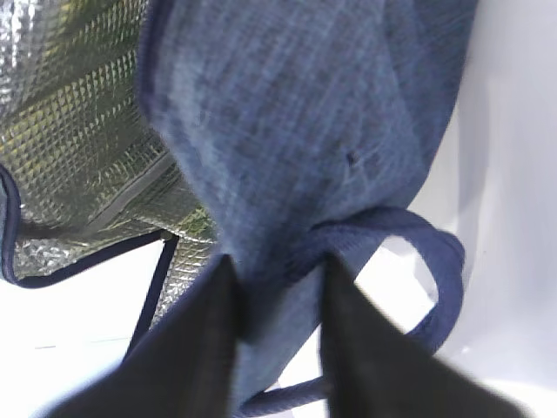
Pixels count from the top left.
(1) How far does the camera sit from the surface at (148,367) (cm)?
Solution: 7.4 cm from the camera.
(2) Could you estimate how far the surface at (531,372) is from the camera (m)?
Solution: It's roughly 0.168 m from the lens.
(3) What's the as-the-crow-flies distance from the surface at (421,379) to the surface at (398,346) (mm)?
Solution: Estimated: 10 mm.
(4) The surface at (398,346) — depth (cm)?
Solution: I'd estimate 8.3 cm.
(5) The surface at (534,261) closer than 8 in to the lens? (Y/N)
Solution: Y
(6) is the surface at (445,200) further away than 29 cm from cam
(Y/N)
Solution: N
